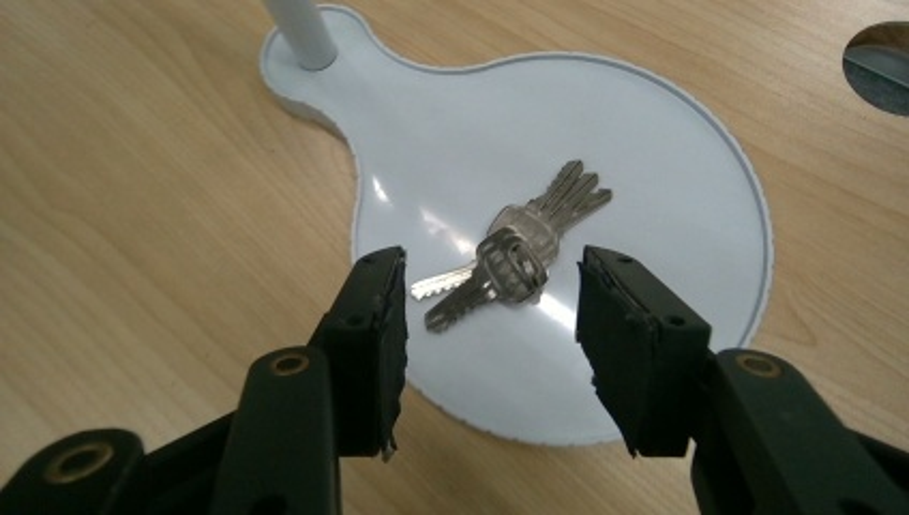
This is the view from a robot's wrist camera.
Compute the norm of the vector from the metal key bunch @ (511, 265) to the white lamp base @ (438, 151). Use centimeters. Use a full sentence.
The segment joining the metal key bunch @ (511, 265) and the white lamp base @ (438, 151) has a length of 6.5 centimetres.
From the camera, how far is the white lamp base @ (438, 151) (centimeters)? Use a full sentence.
The depth of the white lamp base @ (438, 151) is 20.9 centimetres.
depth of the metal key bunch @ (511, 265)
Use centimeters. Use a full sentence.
The metal key bunch @ (511, 265) lies at roughly 18.1 centimetres from the camera.
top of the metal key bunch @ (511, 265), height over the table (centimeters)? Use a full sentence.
The top of the metal key bunch @ (511, 265) is 2.2 centimetres above the table.
